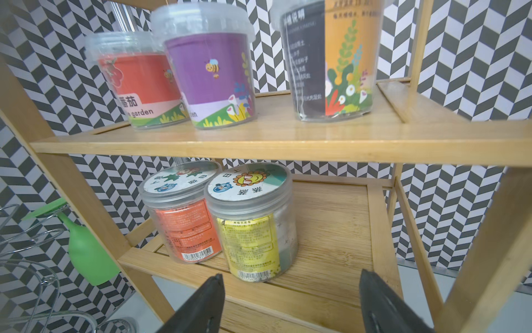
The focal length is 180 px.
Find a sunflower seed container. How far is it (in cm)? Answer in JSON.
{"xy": [250, 228], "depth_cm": 15.5}
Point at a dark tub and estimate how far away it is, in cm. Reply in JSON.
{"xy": [331, 57], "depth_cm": 9.4}
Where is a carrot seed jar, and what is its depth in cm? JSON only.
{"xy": [184, 219], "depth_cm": 18.5}
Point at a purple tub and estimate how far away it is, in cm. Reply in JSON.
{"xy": [210, 78], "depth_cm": 11.9}
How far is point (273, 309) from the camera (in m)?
0.160
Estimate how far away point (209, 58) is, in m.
0.115
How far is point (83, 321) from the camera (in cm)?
49.1
